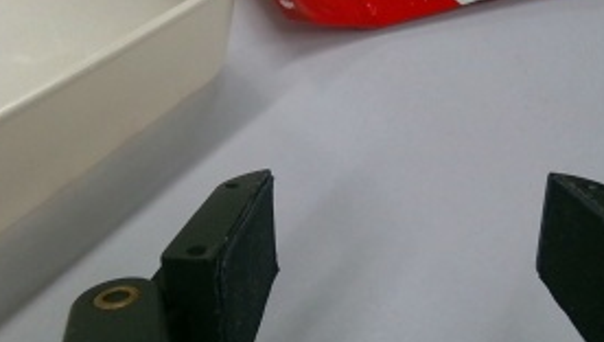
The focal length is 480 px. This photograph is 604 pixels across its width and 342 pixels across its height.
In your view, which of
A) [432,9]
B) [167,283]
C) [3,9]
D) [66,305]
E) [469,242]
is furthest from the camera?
[432,9]

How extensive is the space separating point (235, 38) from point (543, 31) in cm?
16.3

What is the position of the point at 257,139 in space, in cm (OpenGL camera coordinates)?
(-1.6, 1.2, -18.6)

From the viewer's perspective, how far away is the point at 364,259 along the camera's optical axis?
0.17 m

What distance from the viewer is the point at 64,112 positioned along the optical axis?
136 millimetres

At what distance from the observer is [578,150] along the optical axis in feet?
0.67

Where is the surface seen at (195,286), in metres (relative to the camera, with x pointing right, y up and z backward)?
(-0.016, -0.017, -0.073)

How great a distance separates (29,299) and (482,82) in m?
0.20

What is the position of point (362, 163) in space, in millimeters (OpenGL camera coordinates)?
(24, 3, -186)

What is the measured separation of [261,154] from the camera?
18.3 cm

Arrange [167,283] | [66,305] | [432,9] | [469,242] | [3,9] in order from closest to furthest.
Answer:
[167,283], [66,305], [469,242], [3,9], [432,9]

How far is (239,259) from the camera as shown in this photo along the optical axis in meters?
0.08

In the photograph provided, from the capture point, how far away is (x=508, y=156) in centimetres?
19.8

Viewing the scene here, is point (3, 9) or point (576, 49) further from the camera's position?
point (576, 49)

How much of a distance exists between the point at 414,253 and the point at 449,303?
0.071 feet

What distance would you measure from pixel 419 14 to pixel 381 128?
7.5 cm

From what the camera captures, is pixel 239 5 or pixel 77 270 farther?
pixel 239 5

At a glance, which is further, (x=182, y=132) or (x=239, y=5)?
(x=239, y=5)

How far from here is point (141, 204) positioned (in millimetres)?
166

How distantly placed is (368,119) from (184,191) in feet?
0.26

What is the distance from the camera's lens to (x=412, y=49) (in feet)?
0.74

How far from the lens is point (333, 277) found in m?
0.16
